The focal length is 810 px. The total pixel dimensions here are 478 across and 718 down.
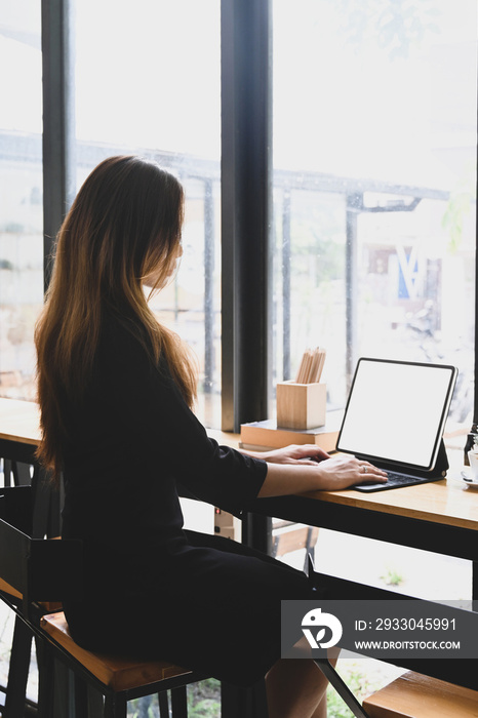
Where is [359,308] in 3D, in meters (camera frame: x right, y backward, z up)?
(0.36, -2.39, 0.15)

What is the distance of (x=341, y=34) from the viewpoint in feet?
7.87

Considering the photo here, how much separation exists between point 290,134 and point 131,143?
0.77 m

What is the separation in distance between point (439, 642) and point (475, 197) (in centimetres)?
109

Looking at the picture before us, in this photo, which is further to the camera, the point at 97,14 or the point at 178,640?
the point at 97,14

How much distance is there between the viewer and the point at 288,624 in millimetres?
1573

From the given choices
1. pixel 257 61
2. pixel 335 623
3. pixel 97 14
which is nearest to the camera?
pixel 335 623

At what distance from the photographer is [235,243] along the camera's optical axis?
260 cm

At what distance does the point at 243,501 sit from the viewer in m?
1.68

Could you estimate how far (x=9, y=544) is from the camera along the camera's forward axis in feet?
5.00

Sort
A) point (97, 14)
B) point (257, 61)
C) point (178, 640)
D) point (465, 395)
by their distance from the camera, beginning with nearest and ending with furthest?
1. point (178, 640)
2. point (465, 395)
3. point (257, 61)
4. point (97, 14)

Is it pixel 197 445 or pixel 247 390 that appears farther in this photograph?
pixel 247 390

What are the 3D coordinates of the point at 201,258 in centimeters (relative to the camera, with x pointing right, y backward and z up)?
(-13, -279, 34)

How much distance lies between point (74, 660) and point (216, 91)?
1913 millimetres

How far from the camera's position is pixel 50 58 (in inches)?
130

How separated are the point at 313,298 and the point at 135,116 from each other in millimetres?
1082

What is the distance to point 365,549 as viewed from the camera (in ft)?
7.61

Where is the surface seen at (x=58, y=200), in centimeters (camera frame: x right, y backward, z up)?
(-73, -331, 65)

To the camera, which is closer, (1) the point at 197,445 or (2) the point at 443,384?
(1) the point at 197,445

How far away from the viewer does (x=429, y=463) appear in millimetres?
1907

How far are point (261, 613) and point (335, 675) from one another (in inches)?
7.1

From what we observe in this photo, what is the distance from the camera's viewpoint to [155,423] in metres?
1.53

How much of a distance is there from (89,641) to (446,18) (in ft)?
5.82
